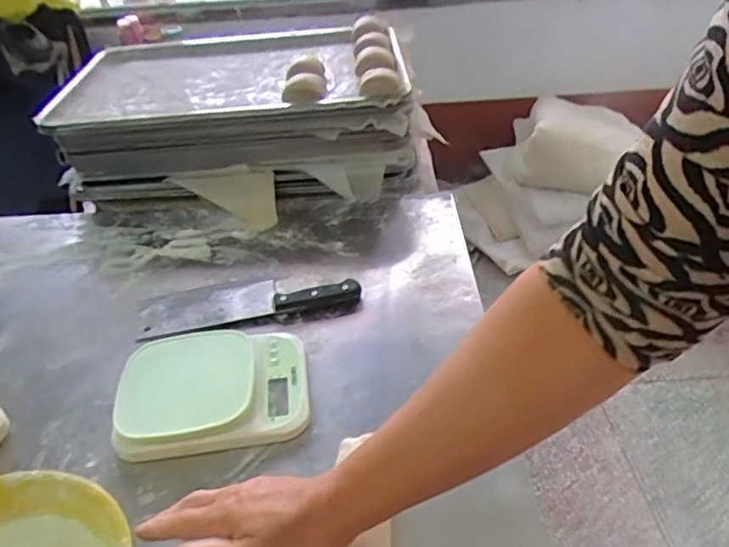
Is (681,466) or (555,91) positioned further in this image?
(555,91)

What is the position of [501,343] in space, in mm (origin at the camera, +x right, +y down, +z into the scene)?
(83, 43, 365)

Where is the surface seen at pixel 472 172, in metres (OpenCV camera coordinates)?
(0.413, -0.384, 2.287)

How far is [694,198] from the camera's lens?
0.860 feet

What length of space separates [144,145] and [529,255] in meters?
1.328

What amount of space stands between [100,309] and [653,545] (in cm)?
118.5

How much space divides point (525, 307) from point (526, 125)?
2011 millimetres

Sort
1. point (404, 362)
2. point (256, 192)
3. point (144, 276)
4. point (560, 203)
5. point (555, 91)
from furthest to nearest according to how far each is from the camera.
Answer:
point (555, 91) > point (560, 203) > point (256, 192) > point (144, 276) > point (404, 362)

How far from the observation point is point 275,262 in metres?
0.854

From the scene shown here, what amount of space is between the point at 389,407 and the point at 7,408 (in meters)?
0.416

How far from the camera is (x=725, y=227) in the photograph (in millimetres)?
262

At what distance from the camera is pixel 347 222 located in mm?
918

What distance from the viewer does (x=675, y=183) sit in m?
0.266

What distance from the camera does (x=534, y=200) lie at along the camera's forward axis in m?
2.041

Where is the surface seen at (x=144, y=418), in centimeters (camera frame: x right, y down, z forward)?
(-21.7, 14.2, 59.0)

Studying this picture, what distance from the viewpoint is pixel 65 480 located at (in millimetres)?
479

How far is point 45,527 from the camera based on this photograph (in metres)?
0.481

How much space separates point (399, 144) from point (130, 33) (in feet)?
5.296

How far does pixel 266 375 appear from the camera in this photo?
25.64 inches

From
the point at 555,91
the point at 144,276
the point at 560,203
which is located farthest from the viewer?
the point at 555,91

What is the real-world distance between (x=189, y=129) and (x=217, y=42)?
412 mm

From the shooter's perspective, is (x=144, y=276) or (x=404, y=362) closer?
(x=404, y=362)

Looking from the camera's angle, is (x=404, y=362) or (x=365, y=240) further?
(x=365, y=240)
